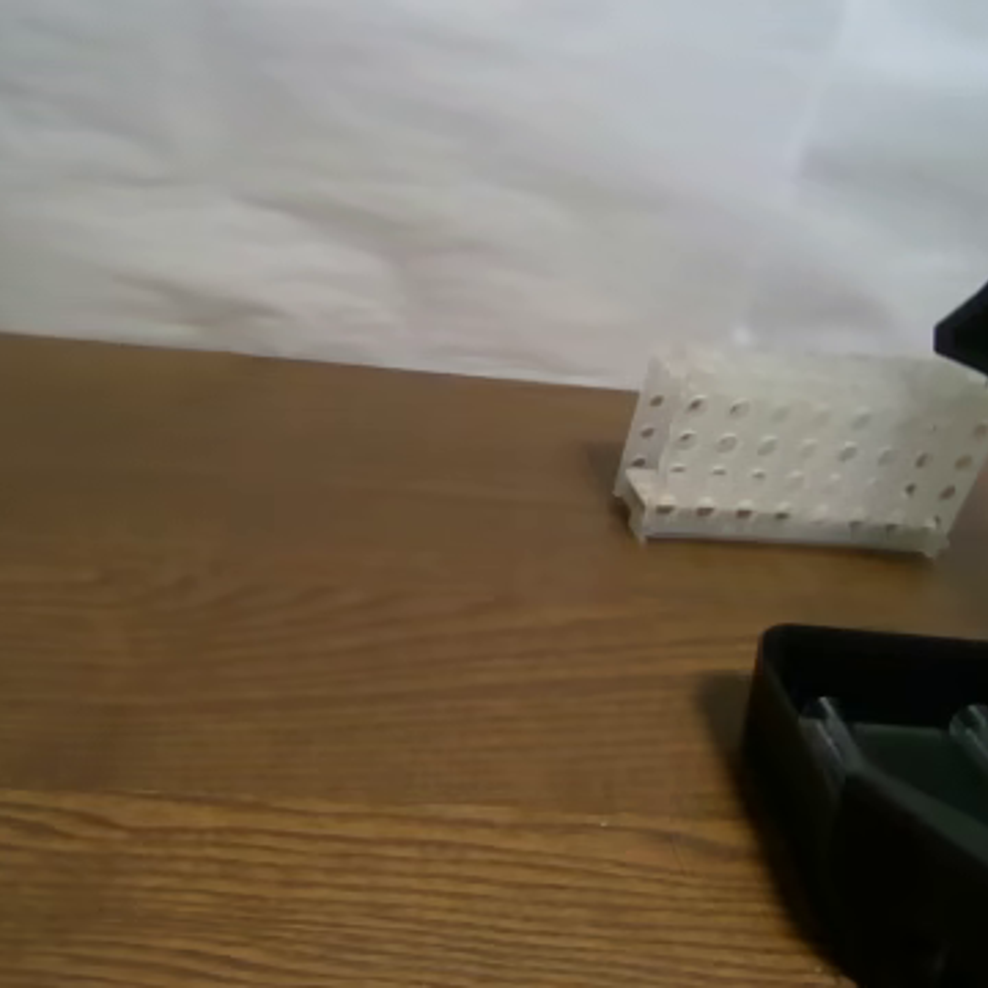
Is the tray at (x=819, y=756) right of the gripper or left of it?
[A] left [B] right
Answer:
B
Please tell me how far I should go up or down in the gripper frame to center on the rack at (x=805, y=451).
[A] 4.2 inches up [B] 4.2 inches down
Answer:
B
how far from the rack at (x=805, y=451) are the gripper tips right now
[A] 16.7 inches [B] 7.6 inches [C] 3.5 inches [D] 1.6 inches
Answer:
A
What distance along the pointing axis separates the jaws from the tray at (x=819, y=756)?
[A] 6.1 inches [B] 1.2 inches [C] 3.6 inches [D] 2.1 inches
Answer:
A
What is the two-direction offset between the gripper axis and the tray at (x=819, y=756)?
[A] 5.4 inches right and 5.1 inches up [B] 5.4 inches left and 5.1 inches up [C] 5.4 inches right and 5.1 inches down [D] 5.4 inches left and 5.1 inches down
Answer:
C
